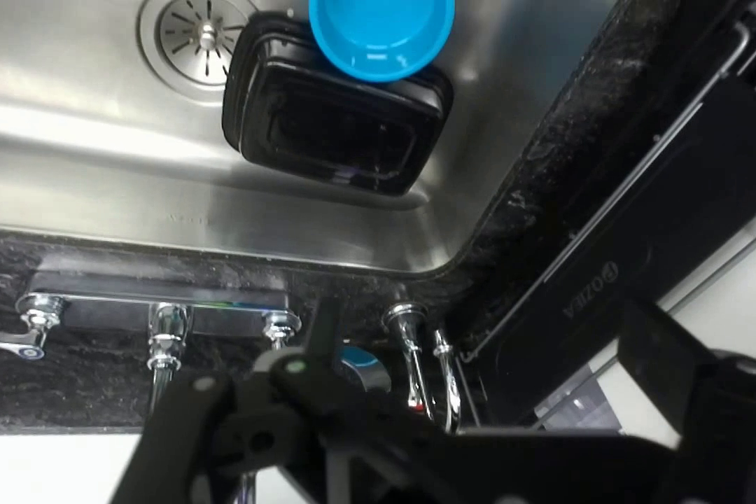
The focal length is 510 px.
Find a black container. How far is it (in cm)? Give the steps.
Pixel: (319, 124)
Endpoints: (228, 74), (432, 147)
Size in pixels = √((432 − 228)² + (147 − 74)²) = 217 px
Actual size ≈ 20.4 cm
Depth = focal length × actual size / size in pixels = 510 × 20.4 / 217 = 47.9 cm
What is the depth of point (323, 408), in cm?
9.7
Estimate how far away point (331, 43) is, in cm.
43.3
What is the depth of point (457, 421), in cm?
49.8
